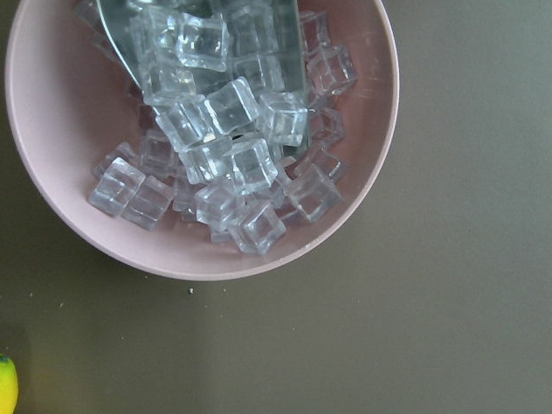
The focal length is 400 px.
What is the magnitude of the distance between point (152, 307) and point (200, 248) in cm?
9.3

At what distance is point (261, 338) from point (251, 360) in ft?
0.062

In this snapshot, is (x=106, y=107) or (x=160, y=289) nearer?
(x=106, y=107)

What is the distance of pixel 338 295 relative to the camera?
0.311m

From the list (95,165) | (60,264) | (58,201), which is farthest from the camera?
(60,264)

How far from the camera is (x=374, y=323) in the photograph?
1.026ft

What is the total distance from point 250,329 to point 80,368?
0.435 ft

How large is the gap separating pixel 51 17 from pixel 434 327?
12.91 inches

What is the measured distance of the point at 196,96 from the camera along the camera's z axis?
0.704 ft

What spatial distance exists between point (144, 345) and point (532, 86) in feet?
1.163

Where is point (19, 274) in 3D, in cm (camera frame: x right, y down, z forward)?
(-19.2, 5.1, 30.1)

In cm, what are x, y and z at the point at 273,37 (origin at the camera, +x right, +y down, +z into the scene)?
(-0.1, -9.2, 21.7)

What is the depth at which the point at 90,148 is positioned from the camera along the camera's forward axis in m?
0.251

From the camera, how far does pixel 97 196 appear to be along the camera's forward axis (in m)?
0.230

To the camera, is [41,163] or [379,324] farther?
[379,324]

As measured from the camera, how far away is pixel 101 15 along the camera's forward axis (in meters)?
0.202

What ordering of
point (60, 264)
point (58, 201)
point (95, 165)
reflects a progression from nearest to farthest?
point (58, 201) → point (95, 165) → point (60, 264)

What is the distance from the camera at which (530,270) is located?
12.33 inches

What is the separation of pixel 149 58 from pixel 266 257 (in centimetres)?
12.2

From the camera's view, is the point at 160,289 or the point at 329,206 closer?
the point at 329,206

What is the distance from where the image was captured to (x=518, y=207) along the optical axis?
31.0 cm

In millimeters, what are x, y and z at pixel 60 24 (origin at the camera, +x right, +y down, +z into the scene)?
(-118, -101, 220)

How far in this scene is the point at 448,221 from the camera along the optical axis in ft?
1.014
